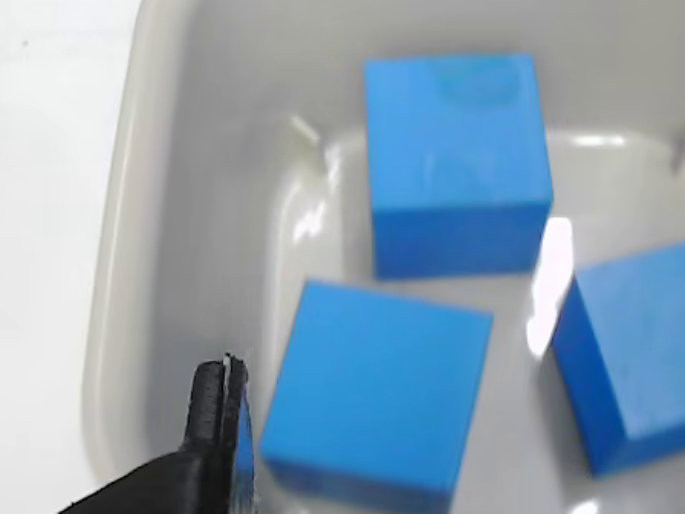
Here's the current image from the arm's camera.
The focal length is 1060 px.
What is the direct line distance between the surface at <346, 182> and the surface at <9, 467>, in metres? Approximately 0.151 m
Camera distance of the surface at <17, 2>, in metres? Approximately 0.412 m
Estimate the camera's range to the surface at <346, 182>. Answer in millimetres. Approximately 358 mm
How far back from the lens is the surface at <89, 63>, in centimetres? Approximately 39.6 cm
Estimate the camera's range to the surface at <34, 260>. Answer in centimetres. Approximately 36.2 cm
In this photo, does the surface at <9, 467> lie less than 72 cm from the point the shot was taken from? Yep
